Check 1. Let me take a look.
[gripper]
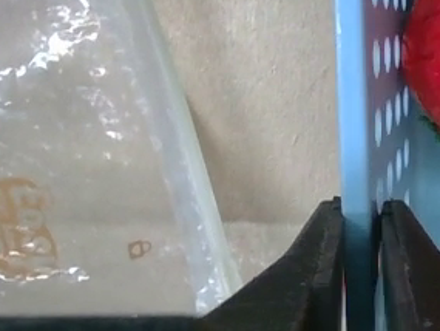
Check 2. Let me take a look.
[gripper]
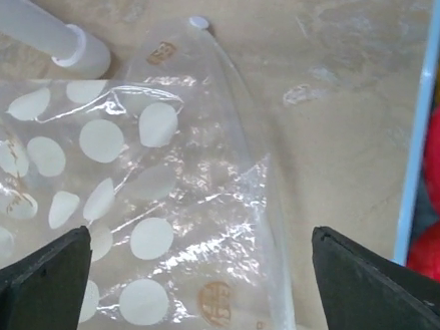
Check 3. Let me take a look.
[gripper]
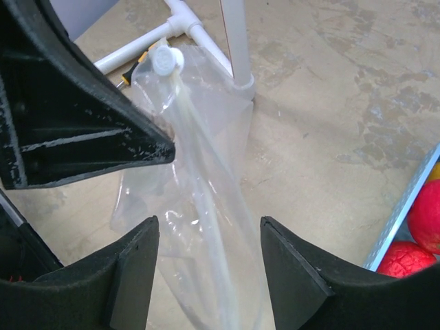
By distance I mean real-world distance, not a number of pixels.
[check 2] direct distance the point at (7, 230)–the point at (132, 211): 0.088 meters.
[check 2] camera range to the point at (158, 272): 0.271 meters.
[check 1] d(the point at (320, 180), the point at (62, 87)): 0.084 meters.
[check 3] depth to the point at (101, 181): 0.461 meters.
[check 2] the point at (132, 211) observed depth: 0.281 meters.
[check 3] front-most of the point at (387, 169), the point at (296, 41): The point at (387, 169).
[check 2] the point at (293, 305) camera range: 0.313 meters.
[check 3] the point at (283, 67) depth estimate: 0.492 meters.
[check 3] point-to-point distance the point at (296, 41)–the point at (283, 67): 0.056 meters.
